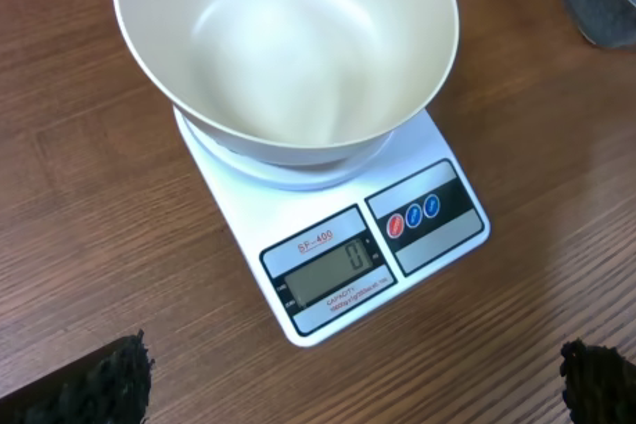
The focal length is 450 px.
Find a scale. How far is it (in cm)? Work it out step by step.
Location: (349, 226)
Edge pixels: (234, 234), (435, 127)
Span in the image = √((435 − 234)² + (234 − 127)²) = 228 px
Physical span ≈ 14.9 cm
Distance from the camera = focal length × physical span ÷ span in the image = 450 × 14.9 ÷ 228 = 29.4 cm
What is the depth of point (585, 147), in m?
0.36
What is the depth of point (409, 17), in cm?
27.1
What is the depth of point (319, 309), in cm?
26.2
